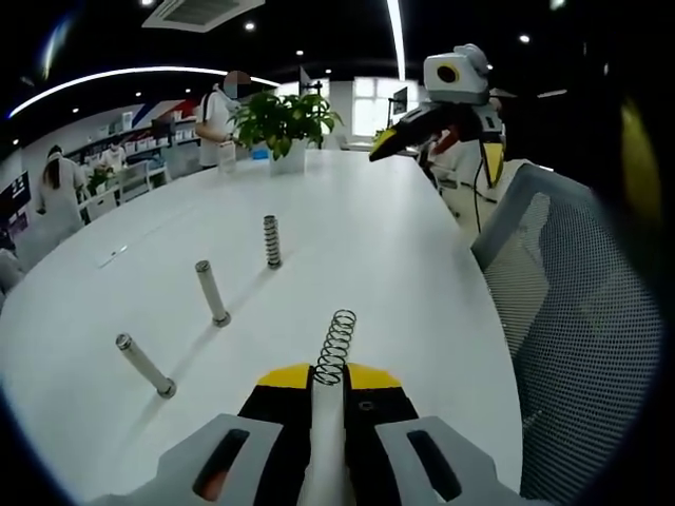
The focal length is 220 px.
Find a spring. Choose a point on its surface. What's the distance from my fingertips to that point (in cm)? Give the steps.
Where the fingertips would meet: pixel (339, 366), depth ≈ 11.6 cm
Spring: pixel (335, 346), depth ≈ 15.9 cm
Forward = object depth - fingertip depth = 15.9 - 11.6 = 4.3 cm
Right of the fingertips ≈ -0.1 cm
Down from the fingertips ≈ 0.4 cm
Straight-line distance = sqrt(forward^2 + right^2 + down^2) = sqrt(4.3^2 + (-0.1)^2 + 0.4^2) = 4.3 cm
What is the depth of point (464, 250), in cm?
29.1
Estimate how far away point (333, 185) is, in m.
0.588
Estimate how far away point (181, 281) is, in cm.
21.6
